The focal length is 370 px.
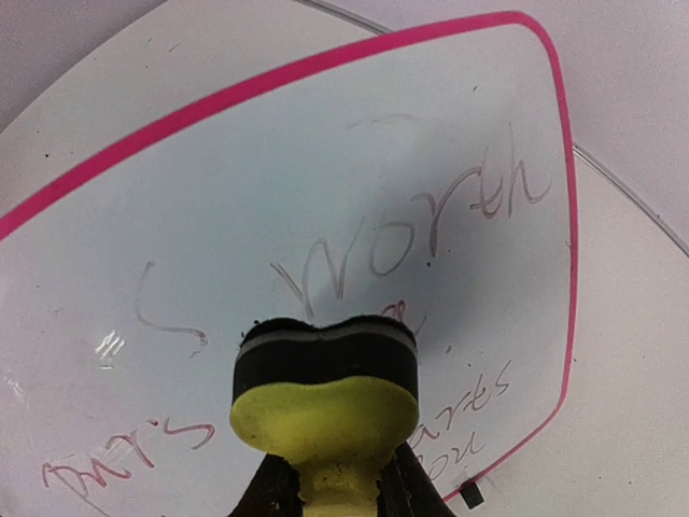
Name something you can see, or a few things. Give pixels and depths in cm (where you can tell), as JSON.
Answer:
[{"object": "board", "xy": [323, 183]}, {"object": "yellow-and-black eraser", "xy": [323, 372], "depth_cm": 6.4}]

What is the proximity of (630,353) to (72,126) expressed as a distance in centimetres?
70.9

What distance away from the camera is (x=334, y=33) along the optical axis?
17.31 inches

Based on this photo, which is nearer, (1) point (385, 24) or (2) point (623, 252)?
(2) point (623, 252)

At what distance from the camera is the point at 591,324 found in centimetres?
29.7

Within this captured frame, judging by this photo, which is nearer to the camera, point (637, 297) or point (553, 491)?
point (553, 491)

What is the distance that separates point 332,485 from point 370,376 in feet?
0.087

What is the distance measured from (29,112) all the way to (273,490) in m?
0.630

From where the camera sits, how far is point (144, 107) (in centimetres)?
39.1

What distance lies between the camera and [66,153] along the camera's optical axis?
36.7 centimetres

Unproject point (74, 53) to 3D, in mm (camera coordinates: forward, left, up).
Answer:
(438, 430, 338)

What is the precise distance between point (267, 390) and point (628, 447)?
1.262ft

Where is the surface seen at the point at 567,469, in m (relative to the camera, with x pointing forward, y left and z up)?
(0.248, -0.204, -0.186)

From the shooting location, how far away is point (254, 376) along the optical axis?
64 mm

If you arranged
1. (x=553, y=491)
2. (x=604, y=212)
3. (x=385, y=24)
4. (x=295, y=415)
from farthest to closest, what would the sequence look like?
(x=385, y=24), (x=604, y=212), (x=553, y=491), (x=295, y=415)

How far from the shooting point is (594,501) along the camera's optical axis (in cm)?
23.3

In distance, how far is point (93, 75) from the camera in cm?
42.4

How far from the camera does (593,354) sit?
286 millimetres
